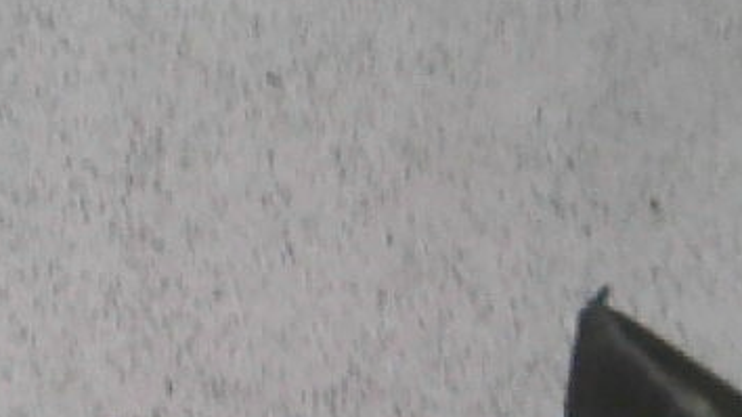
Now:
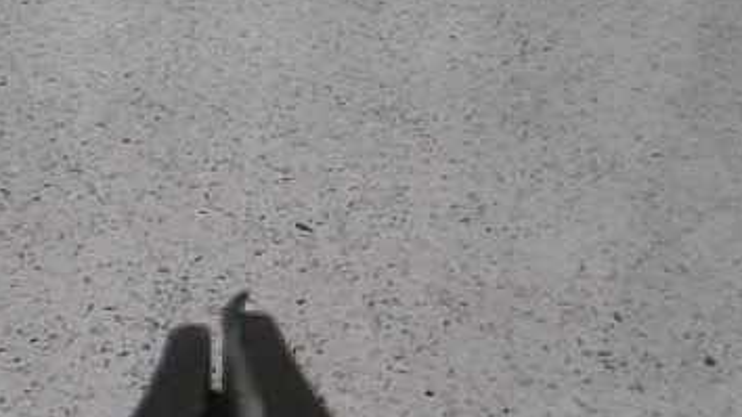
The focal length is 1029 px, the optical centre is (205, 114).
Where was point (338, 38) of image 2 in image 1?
out of view
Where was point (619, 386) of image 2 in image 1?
[567, 230]
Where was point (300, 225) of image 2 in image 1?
[270, 74]
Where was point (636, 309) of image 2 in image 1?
[587, 154]
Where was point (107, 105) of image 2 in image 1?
out of view
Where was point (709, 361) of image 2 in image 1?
[653, 204]
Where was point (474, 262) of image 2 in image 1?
[437, 111]
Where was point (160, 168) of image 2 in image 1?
[132, 19]
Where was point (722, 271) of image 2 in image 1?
[672, 115]
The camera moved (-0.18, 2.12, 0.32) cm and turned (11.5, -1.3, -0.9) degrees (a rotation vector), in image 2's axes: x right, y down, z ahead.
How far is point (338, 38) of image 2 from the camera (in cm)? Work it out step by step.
Match in image 1: out of view, so can't triangulate
Estimated depth: about 43.9 cm
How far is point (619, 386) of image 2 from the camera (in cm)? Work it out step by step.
Match in image 1: (567, 230)
Lens distortion: small
Corrected for the turn = (567, 230) rotated by (-11.5, 1.3, 0.9) degrees = (607, 455)
Parallax in y = 455 - 386 = 69 px
Pixels from centre = 455 - 114 = 341 px
Depth = (focal length * move down - pixels from centre * move ahead) / parallax = (1029 * 2.12 - 341 * 0.32) / 69 = (2181.48 - 109.12) / 69 = 2072.36 / 69 = 30.0 cm
